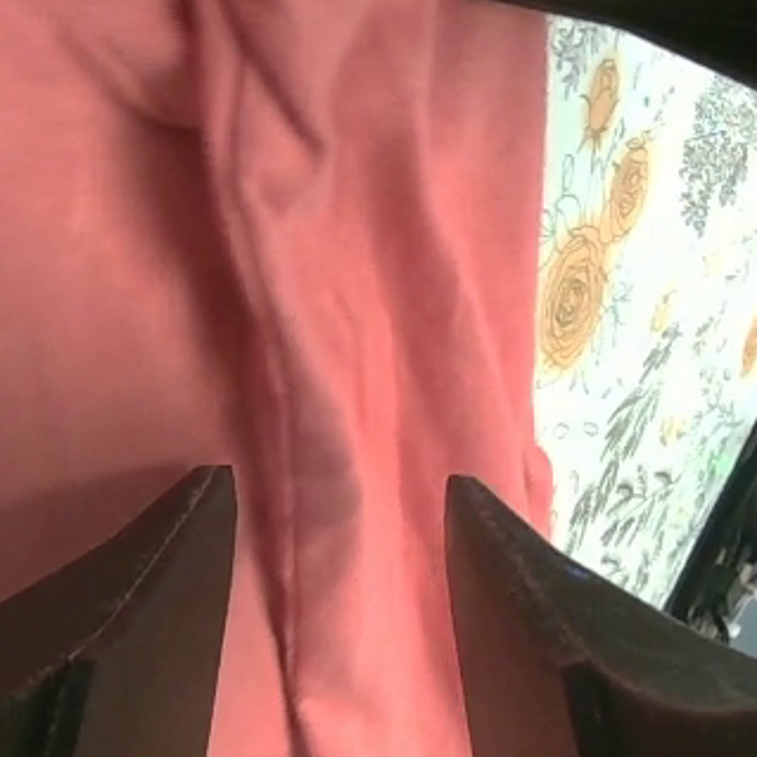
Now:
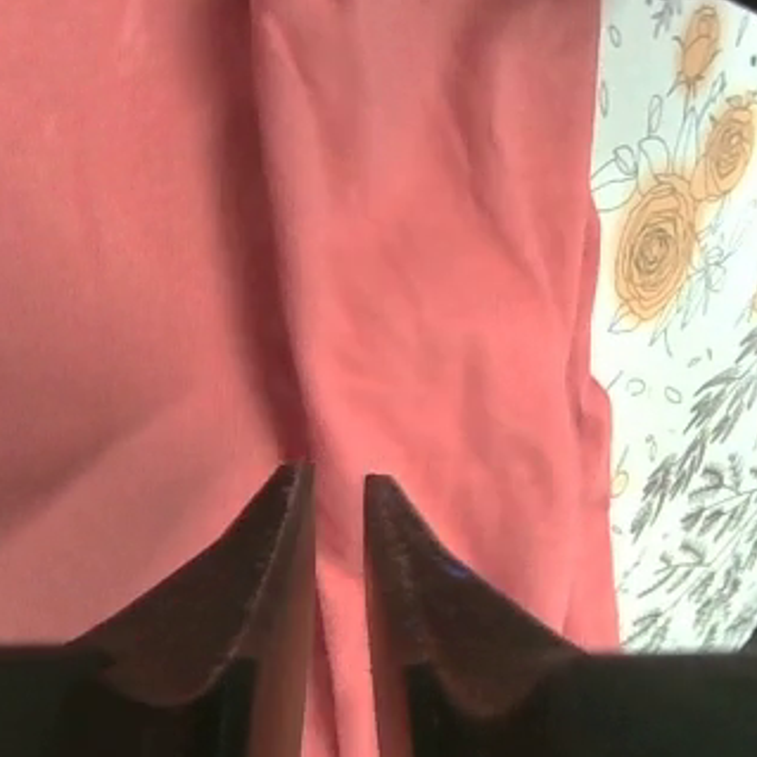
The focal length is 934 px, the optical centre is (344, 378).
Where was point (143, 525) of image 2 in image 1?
hidden
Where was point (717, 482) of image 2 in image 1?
[629, 494]
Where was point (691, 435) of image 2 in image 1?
[606, 459]
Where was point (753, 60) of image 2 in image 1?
[646, 101]
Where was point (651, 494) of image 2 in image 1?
[576, 523]
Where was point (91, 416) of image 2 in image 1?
hidden
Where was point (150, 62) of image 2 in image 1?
[102, 252]
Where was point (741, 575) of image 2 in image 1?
[649, 568]
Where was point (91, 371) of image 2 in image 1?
hidden
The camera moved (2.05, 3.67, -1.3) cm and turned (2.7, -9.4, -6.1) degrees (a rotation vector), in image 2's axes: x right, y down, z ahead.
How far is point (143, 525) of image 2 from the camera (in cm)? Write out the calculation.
Same point in image 1: hidden, so can't triangulate
Estimated depth: about 17.6 cm
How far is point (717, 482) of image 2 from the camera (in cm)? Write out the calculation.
Same point in image 1: (629, 494)
Lens distortion: small
With the camera's turn undone = (629, 494) rotated by (-2.7, 9.4, 6.1) degrees = (792, 589)
Disparity in y = 589 - 482 = 107 px
Pixels from centre = 589 - 378 = 211 px
Depth = (focal length * move down - pixels from centre * move ahead) / disparity = (934 * 3.67 - 211 * (-1.3)) / 107 = (3427.78 - (-274.3)) / 107 = 3702.08 / 107 = 34.6 cm
